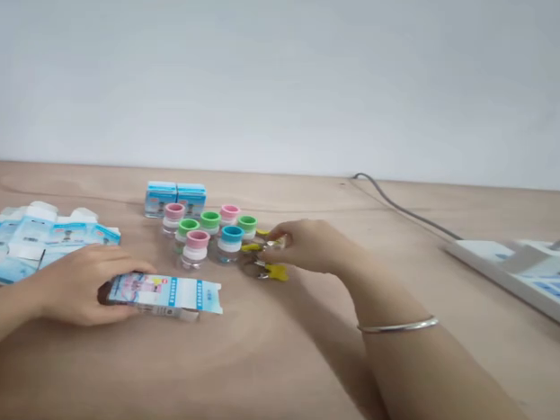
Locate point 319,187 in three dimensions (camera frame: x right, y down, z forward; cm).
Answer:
(8.1, -7.0, 75.7)

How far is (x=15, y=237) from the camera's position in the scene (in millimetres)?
256

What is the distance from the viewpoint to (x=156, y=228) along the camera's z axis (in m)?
0.427

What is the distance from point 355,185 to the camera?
2.670 ft

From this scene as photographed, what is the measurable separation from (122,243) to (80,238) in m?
0.069

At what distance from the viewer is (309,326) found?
13.75 inches

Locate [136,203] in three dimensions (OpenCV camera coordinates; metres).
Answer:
(-0.245, -0.013, 0.471)

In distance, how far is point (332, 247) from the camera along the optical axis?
0.325 meters

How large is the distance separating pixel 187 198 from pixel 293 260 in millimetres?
196

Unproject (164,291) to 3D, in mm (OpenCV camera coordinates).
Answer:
(-109, 109, 273)

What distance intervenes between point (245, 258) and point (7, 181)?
48.6cm

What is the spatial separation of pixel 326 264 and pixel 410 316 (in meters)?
0.075

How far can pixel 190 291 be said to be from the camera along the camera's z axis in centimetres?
28.7

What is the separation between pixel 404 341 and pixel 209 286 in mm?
160

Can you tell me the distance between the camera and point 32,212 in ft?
0.998

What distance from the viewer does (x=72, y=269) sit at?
0.217 metres

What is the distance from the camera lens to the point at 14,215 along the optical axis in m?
0.300

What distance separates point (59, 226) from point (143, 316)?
0.195 m
